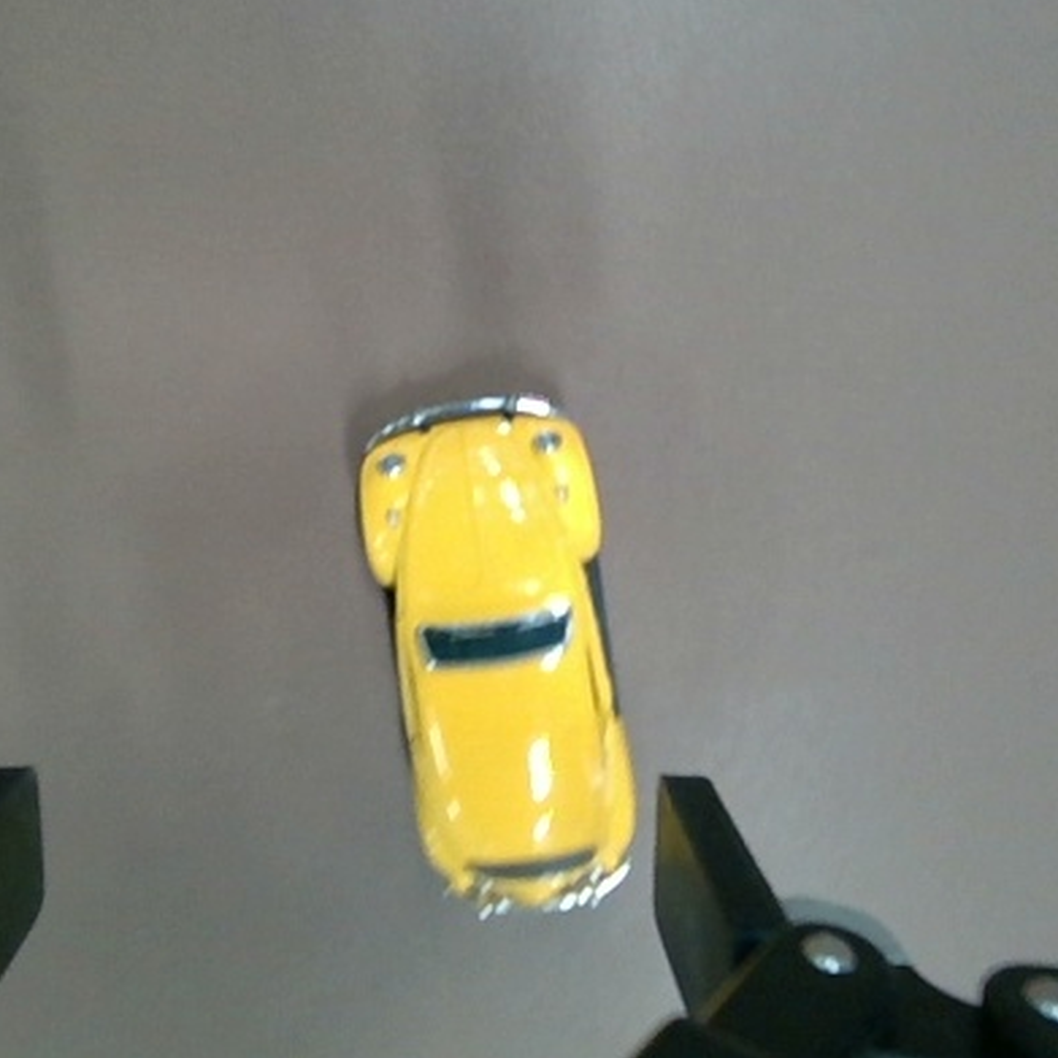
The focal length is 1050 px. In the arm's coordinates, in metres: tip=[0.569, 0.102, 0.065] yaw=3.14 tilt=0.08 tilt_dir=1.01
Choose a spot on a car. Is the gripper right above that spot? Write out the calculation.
Car: pixel (493, 656)
Going straight down, the gripper lands at: (386, 632)
Gap right in the image ≈ 0.022 m
Gap up in the image ≈ 0.010 m (measured in the arm's xy plane; from this camera angle, the point appears below the landing spot)
Image right, in the arm's axes = (cos(yaw), sin(yaw)) = (cos(3.14), sin(3.14)) = (-1.000, 0.002)
Image up, in the arm's axes = (-sin(yaw), cos(yaw)) = (-0.002, -1.000)
Move = gap right · image right + gap up · image up = 0.022 · (-1.000, 0.002) + 0.010 · (-0.002, -1.000) = (-0.022, -0.010) m
Target = tip + move = (0.569, 0.102) + (-0.022, -0.010) = (0.547, 0.092) m
Distance to move = √((-0.022)² + (-0.010)²) = 0.024 m
Lined up (within 0.02 m)? 0.024 ≥ 0.02, so no
